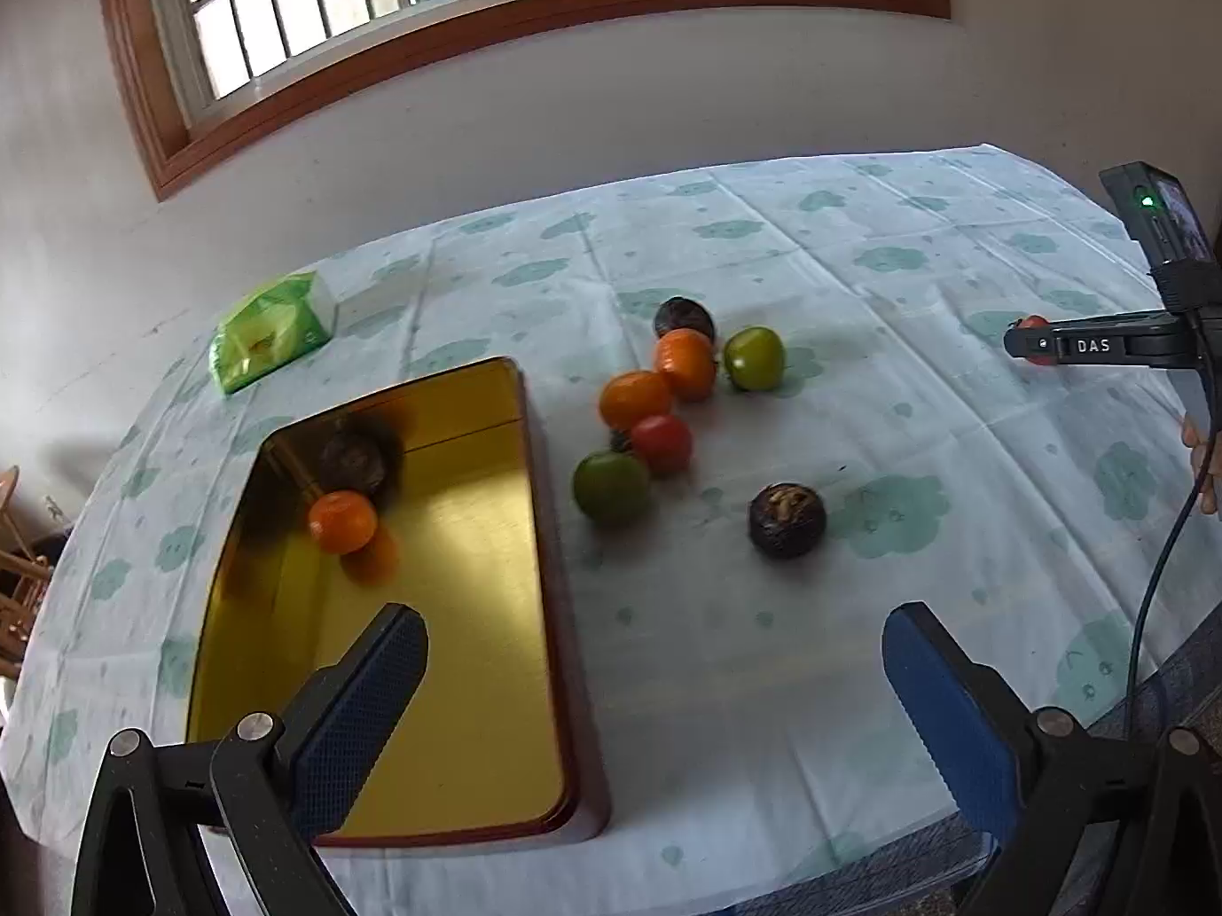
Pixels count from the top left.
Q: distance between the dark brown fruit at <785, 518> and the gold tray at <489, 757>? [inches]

~6.2 in

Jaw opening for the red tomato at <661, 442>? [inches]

~1.2 in

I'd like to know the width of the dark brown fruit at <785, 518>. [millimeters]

~34 mm

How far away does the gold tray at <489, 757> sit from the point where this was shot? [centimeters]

~18.5 cm

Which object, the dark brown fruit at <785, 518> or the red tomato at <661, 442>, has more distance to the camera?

the red tomato

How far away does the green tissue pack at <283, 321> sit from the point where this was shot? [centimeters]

~41.6 cm

